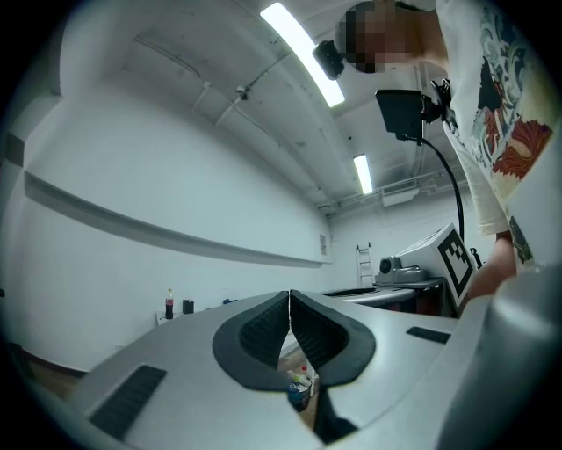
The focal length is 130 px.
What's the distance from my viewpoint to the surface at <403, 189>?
2629 millimeters
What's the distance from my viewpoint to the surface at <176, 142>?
1087 millimeters
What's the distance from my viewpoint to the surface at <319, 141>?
2154 millimeters
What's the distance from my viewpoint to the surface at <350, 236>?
3784 millimeters
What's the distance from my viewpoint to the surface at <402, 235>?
2911 millimeters
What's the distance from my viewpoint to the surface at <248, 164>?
1968 millimeters
